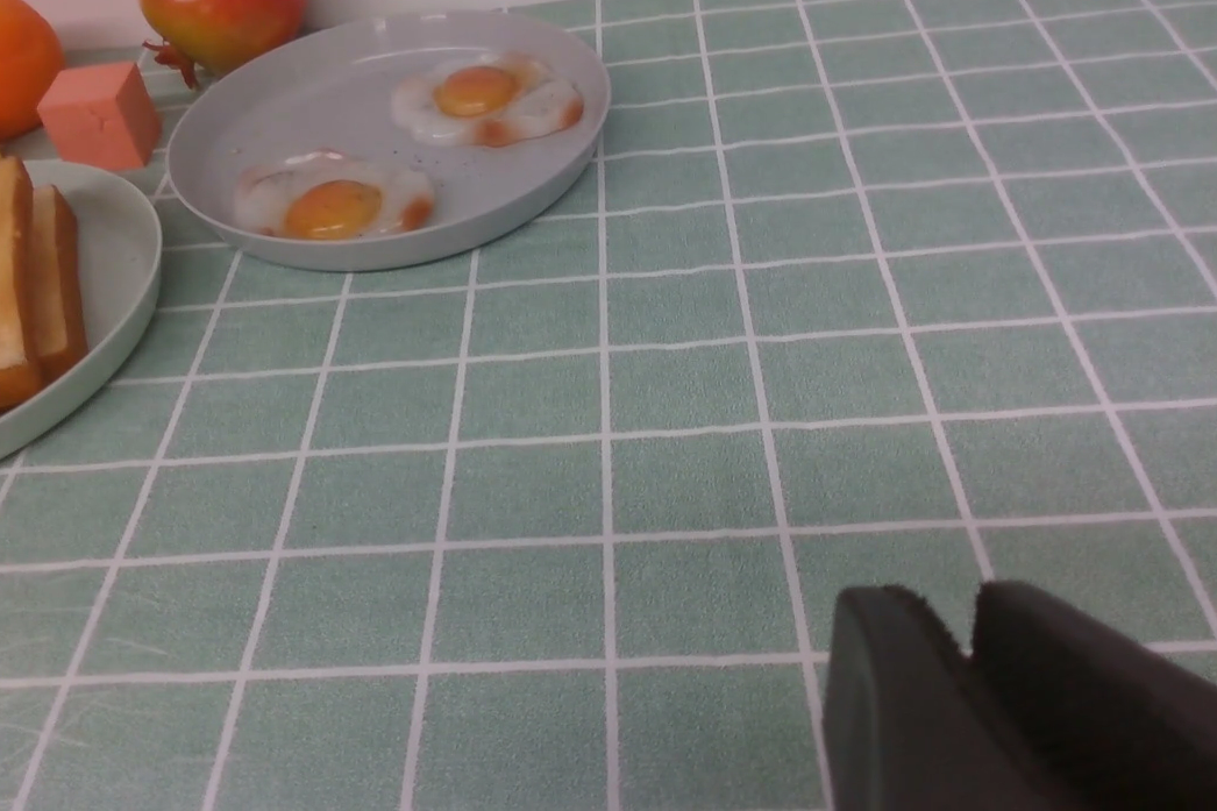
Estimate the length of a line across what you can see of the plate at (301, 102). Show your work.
Physical size ≈ 18.4 cm
Edge pixels: (169, 176), (607, 109)
Size in pixels = √((607 − 169)² + (176 − 109)²) = 443 px
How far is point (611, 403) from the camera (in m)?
0.33
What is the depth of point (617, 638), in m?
0.27
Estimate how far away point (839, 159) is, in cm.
41.1
